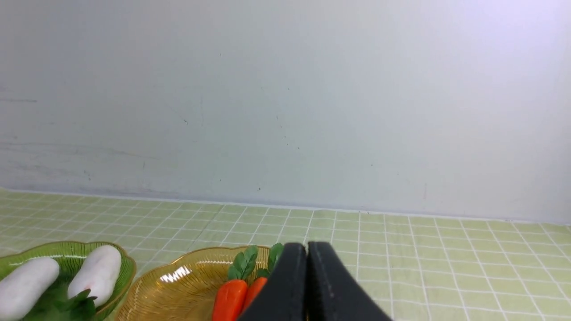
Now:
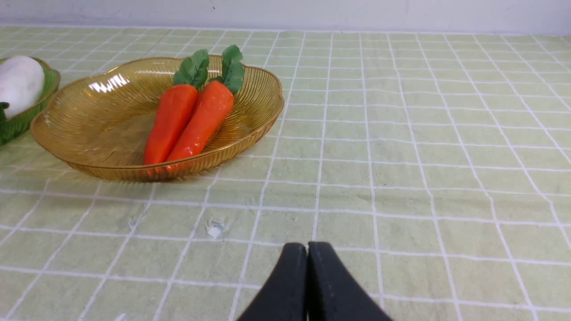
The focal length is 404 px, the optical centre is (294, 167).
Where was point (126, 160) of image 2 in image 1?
out of view
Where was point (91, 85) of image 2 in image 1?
[161, 277]
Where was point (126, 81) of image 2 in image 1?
[189, 270]
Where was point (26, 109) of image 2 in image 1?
[108, 299]
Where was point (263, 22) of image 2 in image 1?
[301, 201]
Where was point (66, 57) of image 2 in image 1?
[135, 233]
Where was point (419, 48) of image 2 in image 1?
[437, 235]
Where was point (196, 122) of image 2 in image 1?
out of view
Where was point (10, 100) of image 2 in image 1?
[98, 292]
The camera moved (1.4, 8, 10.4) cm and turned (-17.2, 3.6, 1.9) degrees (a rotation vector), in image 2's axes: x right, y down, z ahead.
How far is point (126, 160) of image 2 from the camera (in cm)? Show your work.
In image 1: out of view, so can't triangulate
Depth ≈ 40.0 cm
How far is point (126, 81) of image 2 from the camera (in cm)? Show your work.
In image 1: (189, 270)
Lens distortion: small
Corrected for the turn = (189, 270) rotated by (17.2, -3.6, -1.9) degrees = (166, 151)
Parallax in y = 151 − 81 = 70 px
Pixels from centre = 151 − 167 = -16 px
Depth = (focal length × move down − pixels from centre × move ahead) ÷ parallax = (404 × 8 − (-16) × 10.4) ÷ 70 = (3232 − (-166.4)) ÷ 70 = 3398.4 ÷ 70 = 48.5 cm
